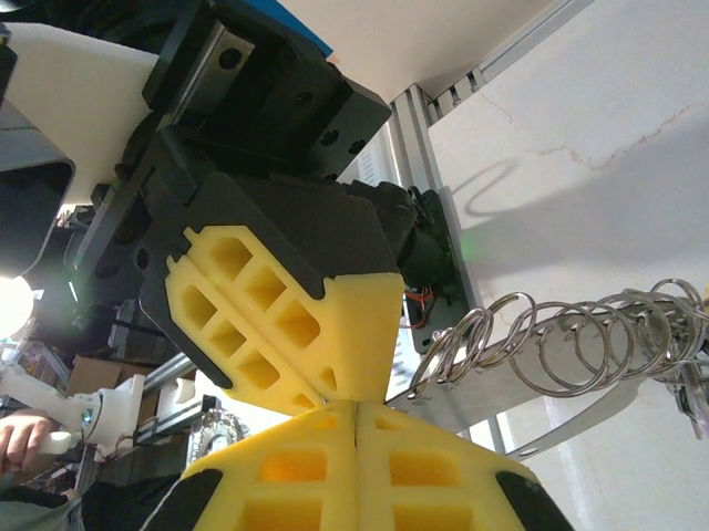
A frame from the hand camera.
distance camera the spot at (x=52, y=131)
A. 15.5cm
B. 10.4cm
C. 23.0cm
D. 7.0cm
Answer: B.
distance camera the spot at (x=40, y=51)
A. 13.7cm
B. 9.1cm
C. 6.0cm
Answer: B.
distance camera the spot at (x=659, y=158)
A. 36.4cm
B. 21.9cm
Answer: A.
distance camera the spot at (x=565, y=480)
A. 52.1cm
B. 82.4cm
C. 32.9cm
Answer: C.
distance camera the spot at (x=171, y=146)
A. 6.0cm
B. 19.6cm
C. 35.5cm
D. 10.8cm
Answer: D.
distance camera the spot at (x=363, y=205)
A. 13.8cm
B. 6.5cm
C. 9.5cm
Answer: A.
